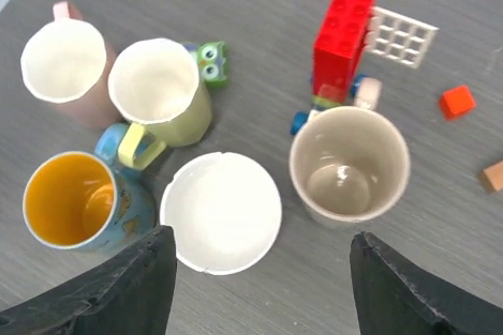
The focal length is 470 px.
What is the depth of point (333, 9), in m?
0.37
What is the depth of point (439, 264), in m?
0.48
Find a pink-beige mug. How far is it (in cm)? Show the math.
Position in the image: (67, 56)
Endpoints: (47, 102), (107, 42)
Size in the image = sqrt((107 - 47)^2 + (102 - 42)^2) = 85 px
Real size: about 7.9 cm
Distance from the camera = focal length * real size / size in the image = 470 * 7.9 / 85 = 43.7 cm
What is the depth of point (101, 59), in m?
0.43
